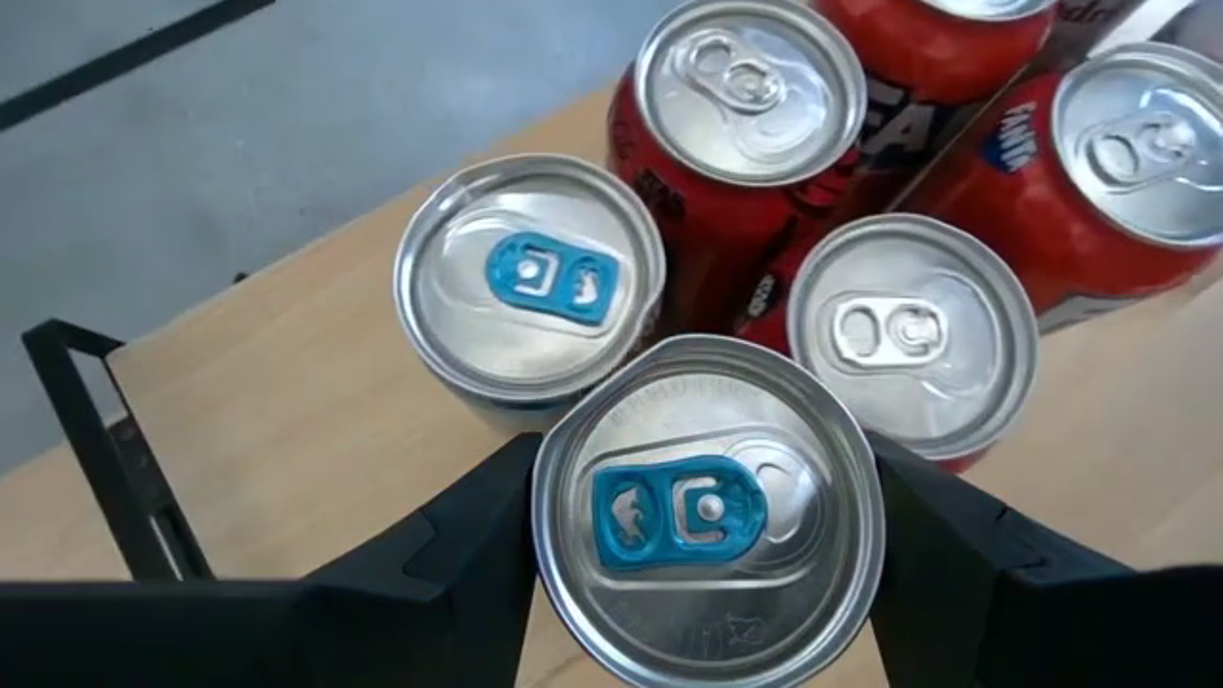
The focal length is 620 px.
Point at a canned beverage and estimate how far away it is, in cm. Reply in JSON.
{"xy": [1080, 178], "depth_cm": 14.5}
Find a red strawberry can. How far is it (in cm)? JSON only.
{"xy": [899, 314], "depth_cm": 13.4}
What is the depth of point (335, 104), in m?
1.32
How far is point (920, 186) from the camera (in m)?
0.20
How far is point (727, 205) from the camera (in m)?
0.15
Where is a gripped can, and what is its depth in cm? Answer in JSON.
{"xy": [708, 497], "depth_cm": 8.5}
